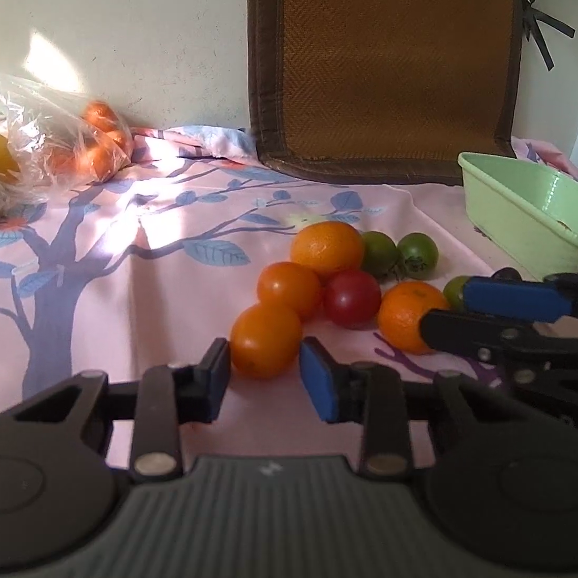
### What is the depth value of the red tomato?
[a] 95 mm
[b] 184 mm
b

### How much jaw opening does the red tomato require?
29 mm

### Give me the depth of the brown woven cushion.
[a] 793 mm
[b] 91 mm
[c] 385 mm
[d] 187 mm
c

